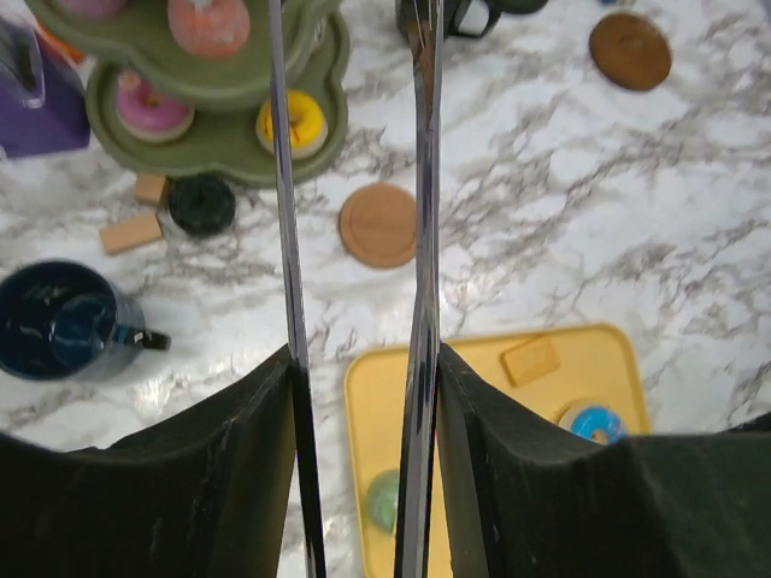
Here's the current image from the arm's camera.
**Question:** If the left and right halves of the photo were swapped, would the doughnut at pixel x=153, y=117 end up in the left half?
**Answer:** No

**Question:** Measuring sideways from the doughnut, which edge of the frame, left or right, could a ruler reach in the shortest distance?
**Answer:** Left

